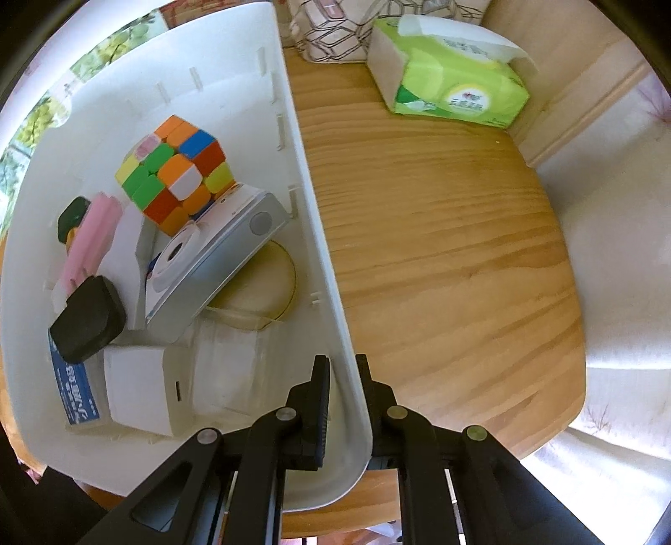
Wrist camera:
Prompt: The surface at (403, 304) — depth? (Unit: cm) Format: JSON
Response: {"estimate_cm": 17.7}

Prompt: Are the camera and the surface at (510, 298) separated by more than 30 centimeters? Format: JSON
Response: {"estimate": false}

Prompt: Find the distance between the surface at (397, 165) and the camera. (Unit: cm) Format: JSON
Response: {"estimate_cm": 19.3}

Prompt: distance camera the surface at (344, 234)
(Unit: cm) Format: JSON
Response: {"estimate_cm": 18.1}

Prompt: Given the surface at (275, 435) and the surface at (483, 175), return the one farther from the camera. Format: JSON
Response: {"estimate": "surface at (483, 175)"}

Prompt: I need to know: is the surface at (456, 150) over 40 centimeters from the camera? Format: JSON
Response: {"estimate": false}

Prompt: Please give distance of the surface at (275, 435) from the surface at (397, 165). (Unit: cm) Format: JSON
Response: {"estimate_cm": 20.6}

